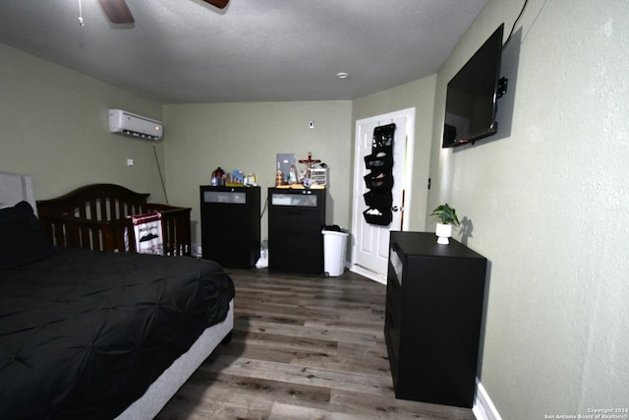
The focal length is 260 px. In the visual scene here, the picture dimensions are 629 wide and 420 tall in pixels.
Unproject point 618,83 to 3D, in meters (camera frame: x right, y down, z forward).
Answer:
(0.87, -0.36, 0.75)

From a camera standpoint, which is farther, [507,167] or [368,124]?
[368,124]

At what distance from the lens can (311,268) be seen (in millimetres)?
3502

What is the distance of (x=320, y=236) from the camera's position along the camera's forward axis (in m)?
3.45

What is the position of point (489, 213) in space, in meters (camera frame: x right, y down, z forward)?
(0.99, 0.02, 1.47)

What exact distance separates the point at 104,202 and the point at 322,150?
111 inches

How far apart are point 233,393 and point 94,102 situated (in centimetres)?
340

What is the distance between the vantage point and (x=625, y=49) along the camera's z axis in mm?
735

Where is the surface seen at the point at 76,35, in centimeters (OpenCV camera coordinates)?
(-190, -138, 208)

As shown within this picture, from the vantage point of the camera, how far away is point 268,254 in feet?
11.8

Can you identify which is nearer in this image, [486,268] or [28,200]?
[486,268]

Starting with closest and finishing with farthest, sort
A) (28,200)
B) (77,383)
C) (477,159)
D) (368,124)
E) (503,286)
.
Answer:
1. (77,383)
2. (503,286)
3. (477,159)
4. (28,200)
5. (368,124)

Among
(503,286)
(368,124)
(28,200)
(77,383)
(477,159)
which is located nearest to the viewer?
(77,383)

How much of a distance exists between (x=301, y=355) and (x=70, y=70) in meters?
3.59

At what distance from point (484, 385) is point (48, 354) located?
1.98 meters

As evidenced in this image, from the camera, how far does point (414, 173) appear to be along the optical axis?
2.96 metres

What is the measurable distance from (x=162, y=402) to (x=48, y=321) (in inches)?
25.1

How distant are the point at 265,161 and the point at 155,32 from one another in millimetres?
2111

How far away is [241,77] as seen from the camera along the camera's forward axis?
114 inches

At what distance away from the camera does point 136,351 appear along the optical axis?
1113mm

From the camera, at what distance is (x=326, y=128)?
12.4ft

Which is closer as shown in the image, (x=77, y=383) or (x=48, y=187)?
(x=77, y=383)

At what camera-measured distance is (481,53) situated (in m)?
1.44
